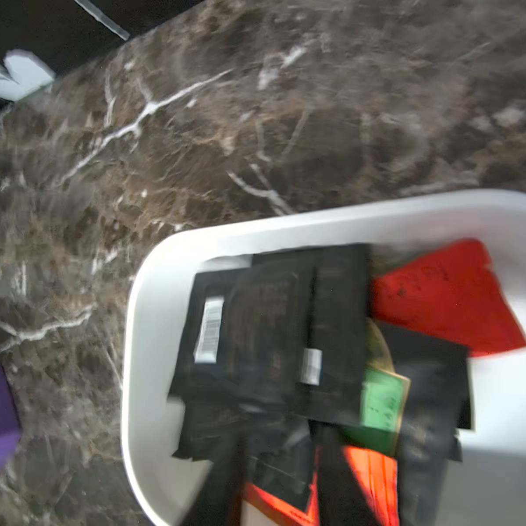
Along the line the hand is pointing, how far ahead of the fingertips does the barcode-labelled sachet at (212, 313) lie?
9.0 centimetres
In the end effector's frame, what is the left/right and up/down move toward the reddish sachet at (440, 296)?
right: 8.2 centimetres and up: 1.0 centimetres
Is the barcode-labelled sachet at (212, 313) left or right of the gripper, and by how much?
left: 4.1 centimetres
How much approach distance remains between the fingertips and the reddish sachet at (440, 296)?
6.6 centimetres
